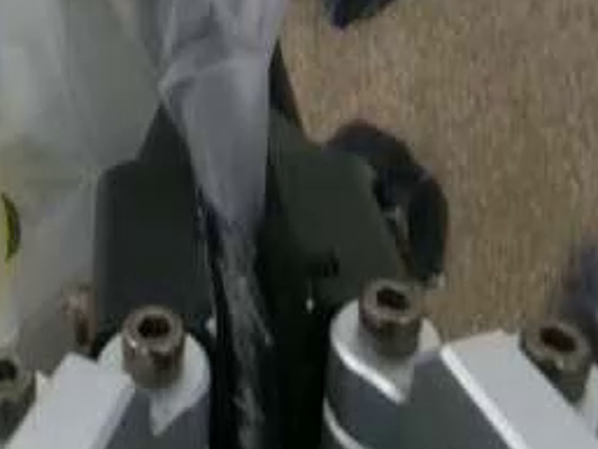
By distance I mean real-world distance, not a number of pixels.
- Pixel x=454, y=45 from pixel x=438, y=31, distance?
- About 1.2 centimetres apart.
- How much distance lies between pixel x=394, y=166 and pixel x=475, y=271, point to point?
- The distance is about 5.9 centimetres.
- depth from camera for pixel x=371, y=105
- Close to 45.6 centimetres.
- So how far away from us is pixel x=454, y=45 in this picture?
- Pixel x=454, y=45 sits about 45.9 centimetres away.
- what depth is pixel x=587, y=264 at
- Somewhere near 40.2 centimetres.
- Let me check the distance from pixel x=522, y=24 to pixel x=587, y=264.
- Straight line: 11.2 centimetres.
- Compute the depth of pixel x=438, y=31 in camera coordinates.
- Roughly 46.3 centimetres from the viewpoint.
